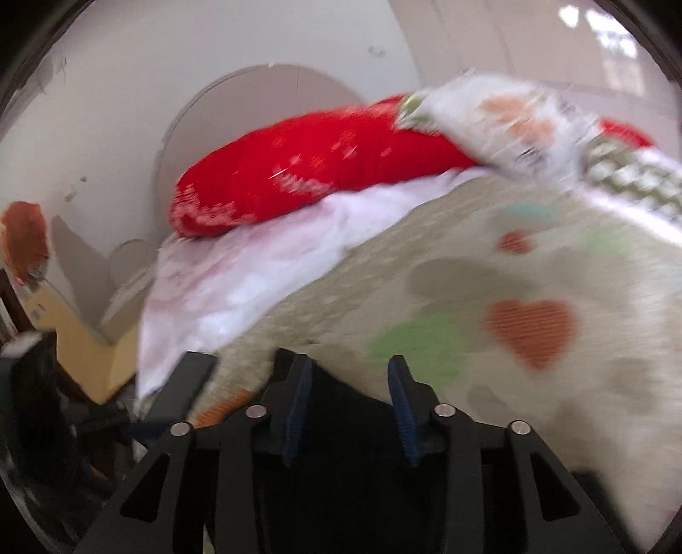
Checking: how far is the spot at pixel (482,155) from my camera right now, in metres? About 0.435 m.
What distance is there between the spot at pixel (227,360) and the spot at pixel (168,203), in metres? About 1.227 m.
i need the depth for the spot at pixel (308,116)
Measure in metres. About 0.598 m.
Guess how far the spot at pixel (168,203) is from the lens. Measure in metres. About 1.077 m.
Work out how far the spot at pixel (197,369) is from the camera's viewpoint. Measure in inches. About 11.8 in.
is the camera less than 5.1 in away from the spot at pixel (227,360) No.
